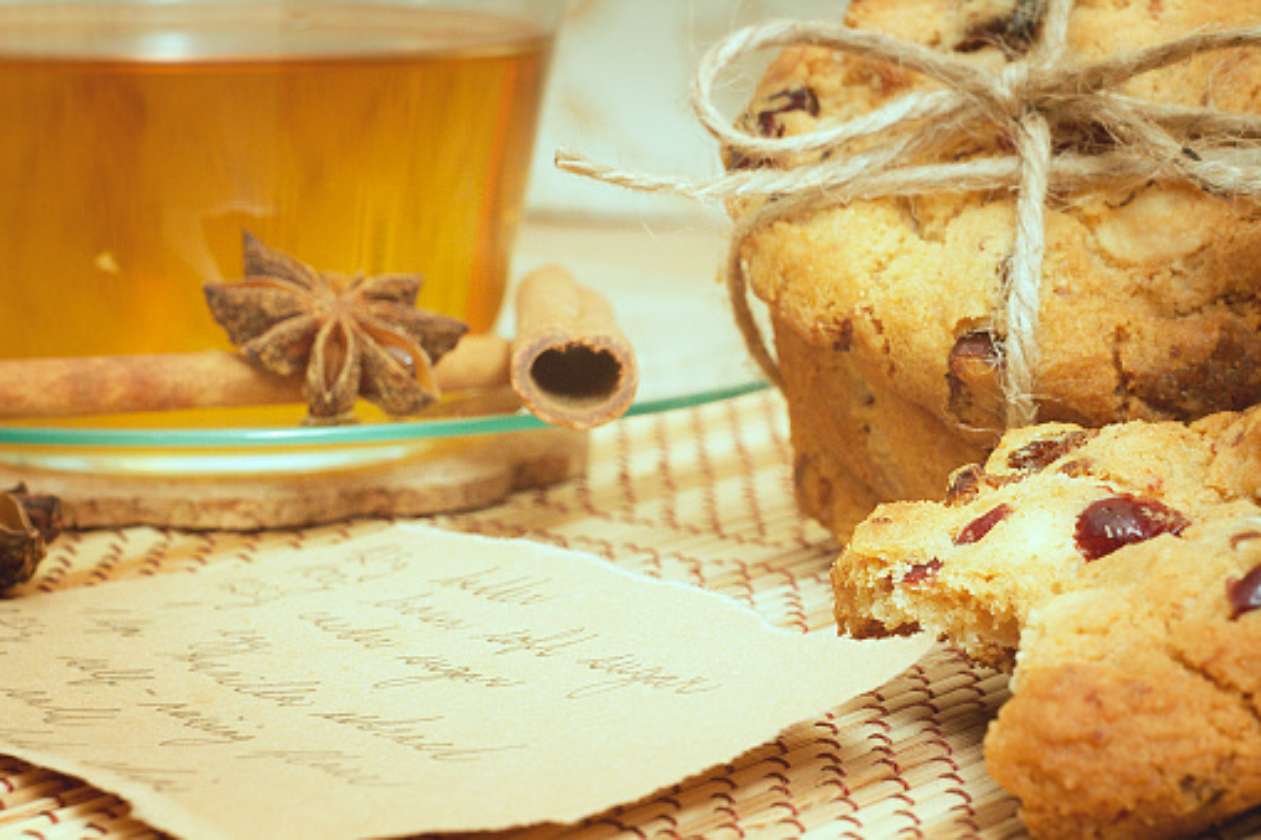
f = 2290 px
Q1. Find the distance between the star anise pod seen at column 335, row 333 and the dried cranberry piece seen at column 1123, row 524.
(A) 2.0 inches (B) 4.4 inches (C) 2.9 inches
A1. B

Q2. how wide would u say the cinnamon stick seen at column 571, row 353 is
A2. 0.6 inches

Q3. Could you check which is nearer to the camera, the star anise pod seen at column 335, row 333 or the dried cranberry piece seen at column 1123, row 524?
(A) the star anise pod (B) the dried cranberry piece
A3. B

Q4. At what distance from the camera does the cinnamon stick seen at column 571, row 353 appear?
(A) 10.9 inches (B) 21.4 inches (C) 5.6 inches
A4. A

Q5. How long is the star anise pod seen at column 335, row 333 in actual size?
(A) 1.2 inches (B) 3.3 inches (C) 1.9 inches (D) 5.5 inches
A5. A

